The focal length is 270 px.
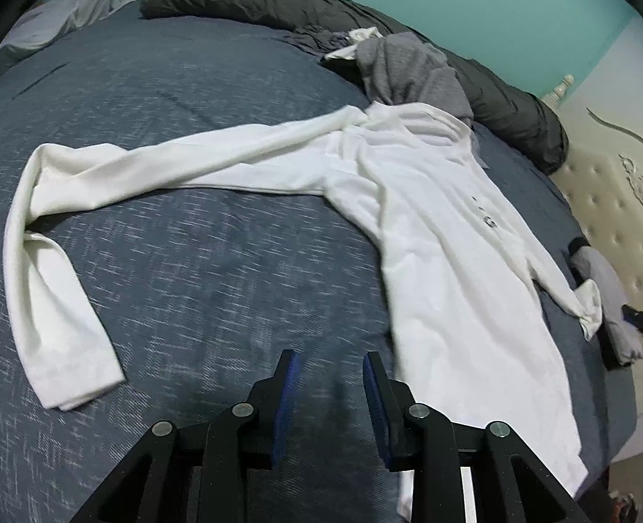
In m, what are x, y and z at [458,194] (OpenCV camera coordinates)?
(0.192, -0.098, 0.347)

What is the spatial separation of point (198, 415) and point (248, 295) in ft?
0.27

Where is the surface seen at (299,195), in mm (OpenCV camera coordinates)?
(-19, -57, 232)

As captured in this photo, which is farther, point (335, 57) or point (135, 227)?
point (335, 57)

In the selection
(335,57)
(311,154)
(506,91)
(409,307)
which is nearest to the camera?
(409,307)

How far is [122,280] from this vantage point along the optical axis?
0.447 feet

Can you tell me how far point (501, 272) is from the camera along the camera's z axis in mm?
283

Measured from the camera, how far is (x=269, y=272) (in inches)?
7.33

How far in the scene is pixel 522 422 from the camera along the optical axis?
0.612ft

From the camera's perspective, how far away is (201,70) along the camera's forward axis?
0.31 meters

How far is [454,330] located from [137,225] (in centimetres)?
25.8

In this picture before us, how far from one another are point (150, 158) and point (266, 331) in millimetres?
151

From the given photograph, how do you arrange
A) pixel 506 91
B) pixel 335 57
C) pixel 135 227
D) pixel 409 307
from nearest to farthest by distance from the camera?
pixel 135 227 < pixel 409 307 < pixel 335 57 < pixel 506 91

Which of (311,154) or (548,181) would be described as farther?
(548,181)

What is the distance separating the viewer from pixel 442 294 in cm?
22.3

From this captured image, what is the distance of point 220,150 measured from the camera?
0.20 m

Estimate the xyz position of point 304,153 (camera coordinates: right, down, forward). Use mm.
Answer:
(-17, -103, 249)

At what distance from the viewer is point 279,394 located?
0.09 metres

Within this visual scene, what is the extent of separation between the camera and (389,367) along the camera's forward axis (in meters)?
0.18

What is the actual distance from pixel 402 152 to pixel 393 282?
214mm

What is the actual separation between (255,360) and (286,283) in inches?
2.30

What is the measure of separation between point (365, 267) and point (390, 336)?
0.06 metres

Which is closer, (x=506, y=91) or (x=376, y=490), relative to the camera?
(x=376, y=490)
